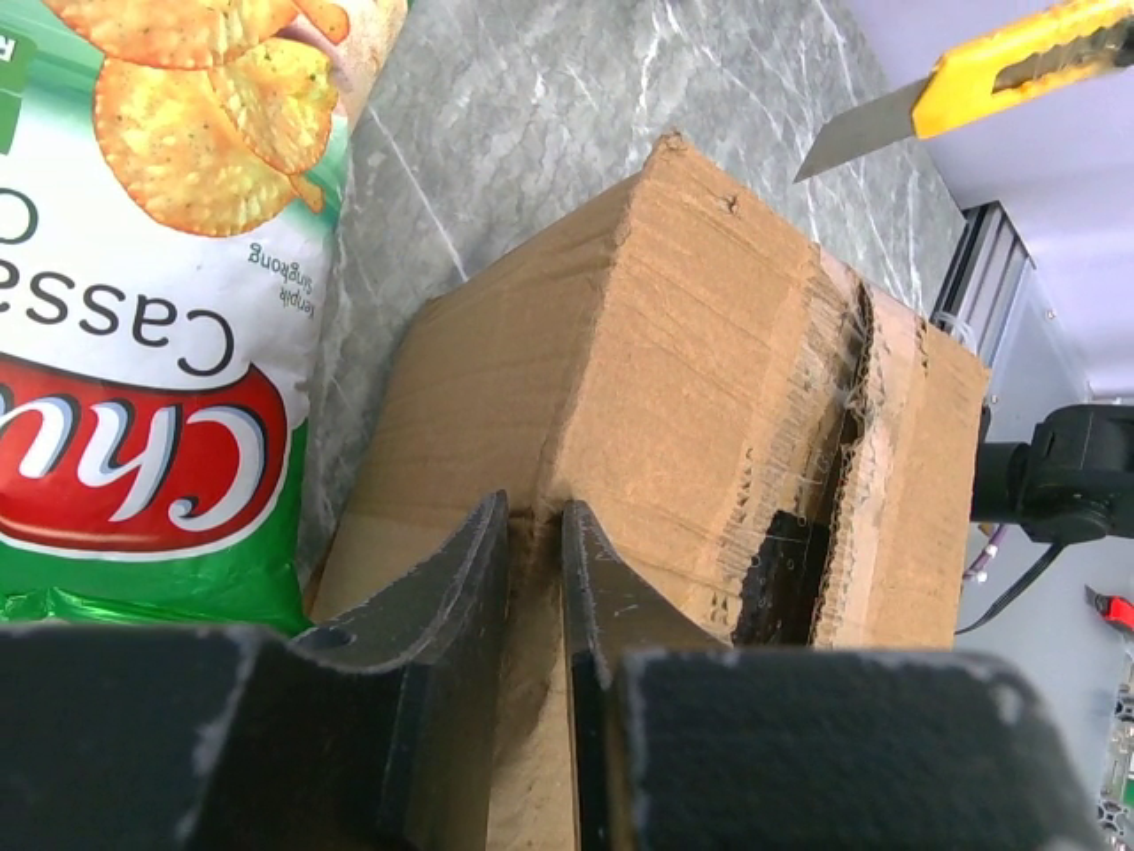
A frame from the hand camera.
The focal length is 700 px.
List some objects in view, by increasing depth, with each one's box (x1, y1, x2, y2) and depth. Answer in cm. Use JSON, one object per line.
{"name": "brown cardboard box", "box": [315, 135, 985, 849], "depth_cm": 16.4}
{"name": "green white chip bag", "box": [0, 0, 408, 633], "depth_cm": 18.5}

